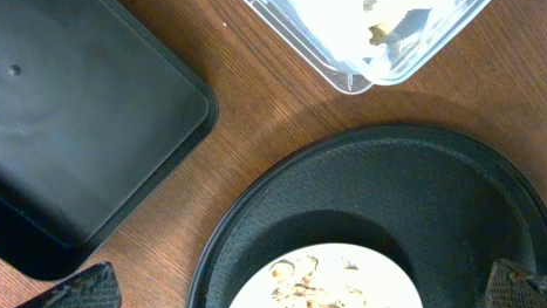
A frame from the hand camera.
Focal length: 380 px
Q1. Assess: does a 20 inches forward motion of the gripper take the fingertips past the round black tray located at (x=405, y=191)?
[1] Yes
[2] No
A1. [1]

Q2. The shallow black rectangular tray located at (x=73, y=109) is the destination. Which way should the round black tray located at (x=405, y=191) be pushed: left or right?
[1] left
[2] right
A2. [1]

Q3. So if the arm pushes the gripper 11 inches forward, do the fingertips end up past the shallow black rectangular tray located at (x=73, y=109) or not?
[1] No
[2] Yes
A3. [2]

